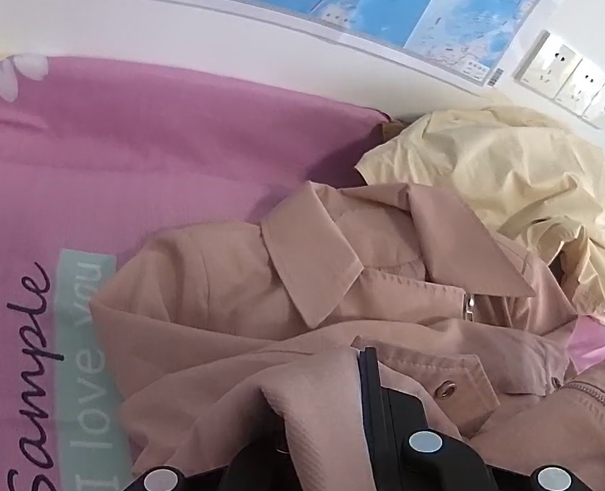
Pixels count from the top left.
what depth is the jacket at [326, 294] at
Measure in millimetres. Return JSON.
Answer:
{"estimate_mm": 318}
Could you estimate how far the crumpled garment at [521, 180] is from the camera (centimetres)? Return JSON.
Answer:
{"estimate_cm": 42.5}
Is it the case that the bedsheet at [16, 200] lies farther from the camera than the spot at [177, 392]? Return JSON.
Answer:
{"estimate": true}
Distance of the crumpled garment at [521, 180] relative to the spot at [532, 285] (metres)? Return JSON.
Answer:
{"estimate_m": 0.129}
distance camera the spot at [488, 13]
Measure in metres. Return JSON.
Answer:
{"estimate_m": 0.397}
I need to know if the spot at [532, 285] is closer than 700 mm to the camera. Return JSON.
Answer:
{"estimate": true}
